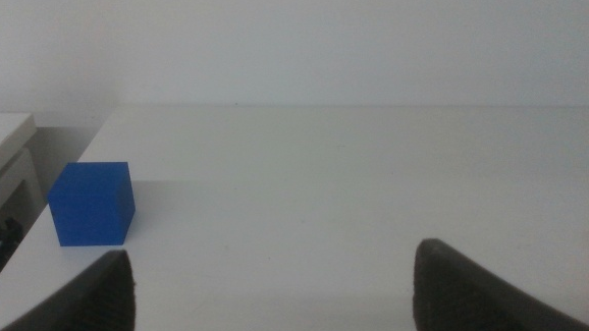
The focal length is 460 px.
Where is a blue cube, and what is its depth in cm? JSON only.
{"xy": [92, 195], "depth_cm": 35.9}
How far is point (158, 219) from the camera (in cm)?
42.1
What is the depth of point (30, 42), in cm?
60.8
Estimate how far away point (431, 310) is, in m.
0.108
